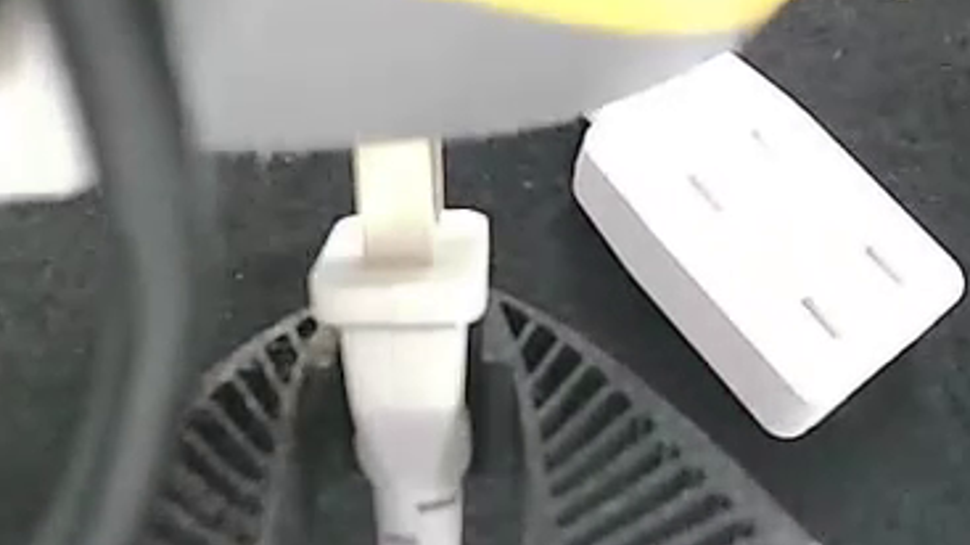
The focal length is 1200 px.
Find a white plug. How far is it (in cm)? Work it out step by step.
Position in the image: (749, 226)
Edges: (661, 309), (844, 150)
Span in the image = √((844 - 661)² + (309 - 150)²) = 242 px
Real span ≈ 3.3 cm
Depth = focal length × real span / span in the image = 1200 × 3.3 / 242 = 16.4 cm
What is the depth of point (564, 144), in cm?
18.0
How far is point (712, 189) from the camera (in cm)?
15.8
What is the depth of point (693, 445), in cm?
10.1
